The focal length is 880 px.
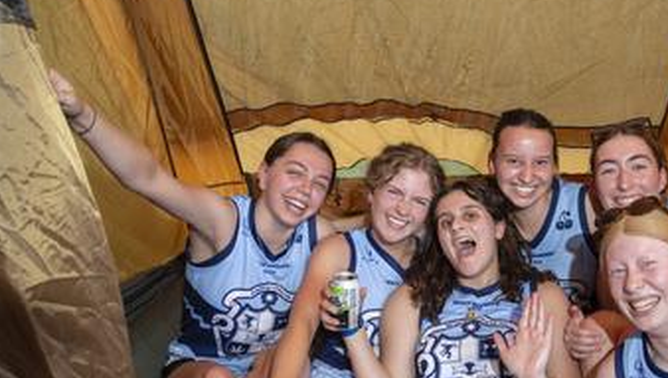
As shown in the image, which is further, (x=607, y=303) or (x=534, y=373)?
(x=607, y=303)

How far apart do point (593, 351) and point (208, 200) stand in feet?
3.56

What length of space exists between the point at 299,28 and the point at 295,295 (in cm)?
107

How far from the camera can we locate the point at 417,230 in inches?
92.4

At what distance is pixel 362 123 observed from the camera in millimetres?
3265

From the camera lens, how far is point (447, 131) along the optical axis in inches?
128

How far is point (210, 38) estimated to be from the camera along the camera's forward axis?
3.09 m

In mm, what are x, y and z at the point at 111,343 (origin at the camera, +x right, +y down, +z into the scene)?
(-353, 248, 1482)

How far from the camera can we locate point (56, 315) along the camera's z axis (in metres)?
1.42

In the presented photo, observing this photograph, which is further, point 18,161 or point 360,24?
point 360,24

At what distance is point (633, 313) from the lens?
1.56 meters

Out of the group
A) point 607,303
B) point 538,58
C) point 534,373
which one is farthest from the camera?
point 538,58

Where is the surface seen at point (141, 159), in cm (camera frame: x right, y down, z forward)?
(-46, -7, 221)

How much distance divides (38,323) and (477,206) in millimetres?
1094

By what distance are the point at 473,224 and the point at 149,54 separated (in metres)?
1.46

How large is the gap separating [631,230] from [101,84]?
6.33 feet

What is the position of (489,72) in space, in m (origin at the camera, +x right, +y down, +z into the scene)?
(0.56, -0.42, 3.12)

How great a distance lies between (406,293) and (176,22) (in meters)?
1.37

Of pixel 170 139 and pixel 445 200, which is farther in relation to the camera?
pixel 170 139

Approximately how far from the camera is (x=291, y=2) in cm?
304

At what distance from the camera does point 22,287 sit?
55.3 inches

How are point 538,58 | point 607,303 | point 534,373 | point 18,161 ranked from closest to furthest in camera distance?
point 18,161
point 534,373
point 607,303
point 538,58

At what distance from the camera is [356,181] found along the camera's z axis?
3315 millimetres
